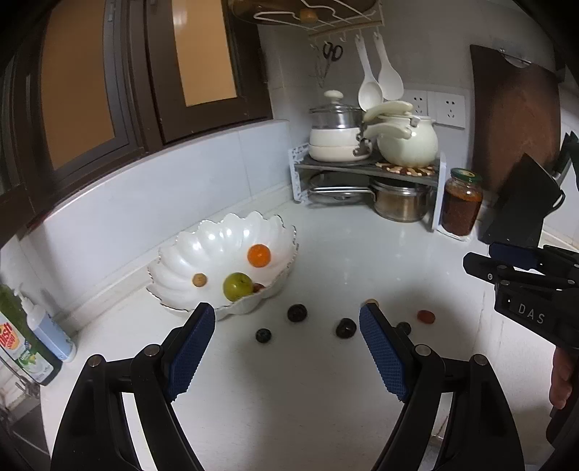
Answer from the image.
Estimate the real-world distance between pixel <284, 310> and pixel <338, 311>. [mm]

83

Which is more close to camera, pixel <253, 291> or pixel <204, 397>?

pixel <204, 397>

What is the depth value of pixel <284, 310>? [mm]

336

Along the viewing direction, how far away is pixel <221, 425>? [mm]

190

